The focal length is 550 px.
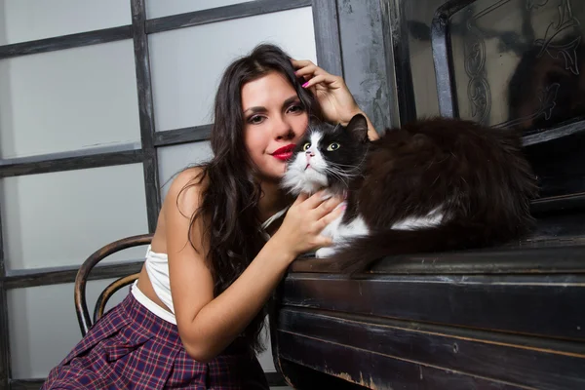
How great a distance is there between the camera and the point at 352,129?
3.95 ft

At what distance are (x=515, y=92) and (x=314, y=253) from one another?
1.87 ft

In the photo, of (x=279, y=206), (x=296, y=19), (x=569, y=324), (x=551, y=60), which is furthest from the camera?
(x=296, y=19)

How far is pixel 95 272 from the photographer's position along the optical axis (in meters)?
2.34

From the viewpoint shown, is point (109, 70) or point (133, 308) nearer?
point (133, 308)

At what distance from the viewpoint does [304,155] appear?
1176 millimetres

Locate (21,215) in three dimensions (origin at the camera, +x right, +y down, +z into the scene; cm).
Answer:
(-123, 10, 251)

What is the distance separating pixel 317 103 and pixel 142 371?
0.85 m

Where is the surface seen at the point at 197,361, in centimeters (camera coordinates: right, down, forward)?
(-22, 39, 129)

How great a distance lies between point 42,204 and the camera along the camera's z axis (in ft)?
8.15

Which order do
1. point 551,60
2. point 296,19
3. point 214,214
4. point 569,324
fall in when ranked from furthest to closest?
point 296,19 > point 214,214 > point 551,60 > point 569,324

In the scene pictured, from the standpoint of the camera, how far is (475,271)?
1.87 ft

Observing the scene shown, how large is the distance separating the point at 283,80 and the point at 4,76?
67.2 inches

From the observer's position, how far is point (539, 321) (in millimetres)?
491

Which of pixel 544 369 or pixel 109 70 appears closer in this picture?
pixel 544 369

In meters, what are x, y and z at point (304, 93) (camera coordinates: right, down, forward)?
(0.03, -0.28, 1.50)

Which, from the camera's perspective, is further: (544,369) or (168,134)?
(168,134)

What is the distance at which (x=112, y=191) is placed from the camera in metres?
2.41

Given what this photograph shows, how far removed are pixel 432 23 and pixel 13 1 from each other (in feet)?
6.64

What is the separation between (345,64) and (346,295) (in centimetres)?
139

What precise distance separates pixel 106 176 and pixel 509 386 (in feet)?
7.09

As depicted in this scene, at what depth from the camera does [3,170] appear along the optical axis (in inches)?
98.2

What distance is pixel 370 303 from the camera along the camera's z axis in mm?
740
